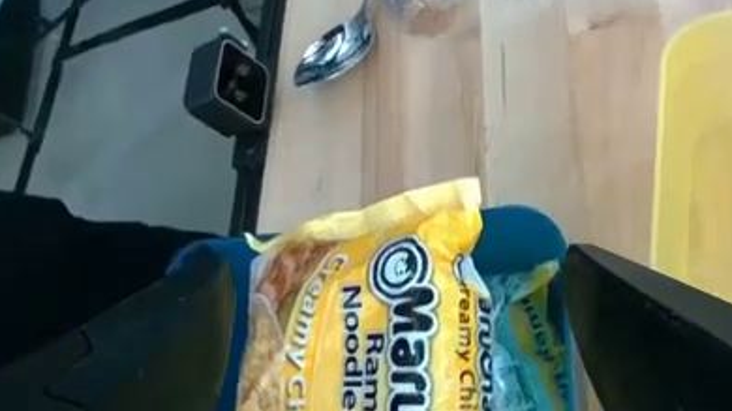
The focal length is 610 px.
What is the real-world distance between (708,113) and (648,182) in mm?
38

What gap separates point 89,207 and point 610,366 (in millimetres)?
1895

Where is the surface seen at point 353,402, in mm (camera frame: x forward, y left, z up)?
(195, 4, -61)

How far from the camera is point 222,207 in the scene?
152.8 centimetres

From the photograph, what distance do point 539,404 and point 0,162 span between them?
2338mm

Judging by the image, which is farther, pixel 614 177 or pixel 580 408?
pixel 614 177

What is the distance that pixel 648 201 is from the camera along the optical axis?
26.6 cm

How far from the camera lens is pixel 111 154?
1.837m

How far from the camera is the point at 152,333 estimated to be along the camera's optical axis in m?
0.073

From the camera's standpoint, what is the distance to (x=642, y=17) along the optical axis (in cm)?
29.6

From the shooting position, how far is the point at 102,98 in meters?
1.971

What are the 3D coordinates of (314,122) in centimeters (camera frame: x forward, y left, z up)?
(37.2, 3.2, 5.1)

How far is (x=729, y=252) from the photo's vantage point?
244 mm

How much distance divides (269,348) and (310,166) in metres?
0.154

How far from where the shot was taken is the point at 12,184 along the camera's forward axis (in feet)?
6.657

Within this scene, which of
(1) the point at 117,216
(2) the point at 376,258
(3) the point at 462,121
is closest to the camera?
(2) the point at 376,258

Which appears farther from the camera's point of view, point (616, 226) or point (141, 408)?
point (616, 226)

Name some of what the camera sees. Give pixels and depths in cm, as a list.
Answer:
- ramen packet (363, 353): 19.7 cm
